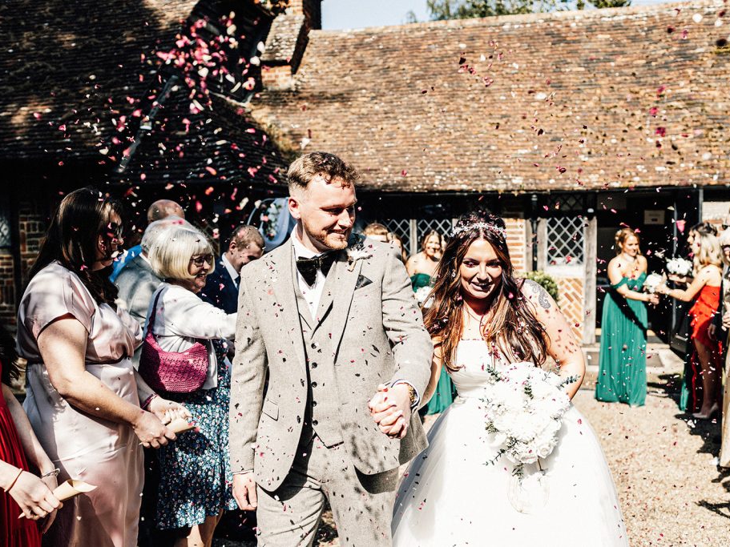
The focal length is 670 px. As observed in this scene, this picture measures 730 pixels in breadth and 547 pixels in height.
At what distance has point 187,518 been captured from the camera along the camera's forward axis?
12.7 feet

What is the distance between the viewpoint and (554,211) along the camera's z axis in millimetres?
14889

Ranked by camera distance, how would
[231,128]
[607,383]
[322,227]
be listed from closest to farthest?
1. [322,227]
2. [607,383]
3. [231,128]

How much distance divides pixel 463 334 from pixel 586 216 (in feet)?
39.7

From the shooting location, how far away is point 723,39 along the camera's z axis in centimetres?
1519

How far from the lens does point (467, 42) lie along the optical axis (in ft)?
54.4

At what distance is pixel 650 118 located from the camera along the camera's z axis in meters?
14.3

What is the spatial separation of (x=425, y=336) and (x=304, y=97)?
14598mm

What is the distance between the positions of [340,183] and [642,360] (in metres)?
7.32

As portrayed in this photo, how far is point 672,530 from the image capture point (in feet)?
16.6

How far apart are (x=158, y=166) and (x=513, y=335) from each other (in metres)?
10.9

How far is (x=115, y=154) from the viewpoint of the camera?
523 inches

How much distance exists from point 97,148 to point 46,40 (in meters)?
4.08

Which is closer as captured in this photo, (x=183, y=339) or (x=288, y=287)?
(x=288, y=287)

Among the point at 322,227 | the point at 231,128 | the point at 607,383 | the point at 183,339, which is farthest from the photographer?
the point at 231,128

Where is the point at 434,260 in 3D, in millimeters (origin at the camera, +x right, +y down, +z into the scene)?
(892, -164, 8571)

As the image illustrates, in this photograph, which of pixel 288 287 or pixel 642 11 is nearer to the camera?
pixel 288 287

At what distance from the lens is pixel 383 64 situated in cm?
1673

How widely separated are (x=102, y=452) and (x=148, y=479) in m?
0.89

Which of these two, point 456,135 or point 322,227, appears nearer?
point 322,227

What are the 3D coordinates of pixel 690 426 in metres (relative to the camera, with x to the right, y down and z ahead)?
(3.87, 1.82, 7.95)

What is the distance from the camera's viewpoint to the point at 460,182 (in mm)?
14055

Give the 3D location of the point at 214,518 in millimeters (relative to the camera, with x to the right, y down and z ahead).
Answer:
(-897, 1461, 4007)
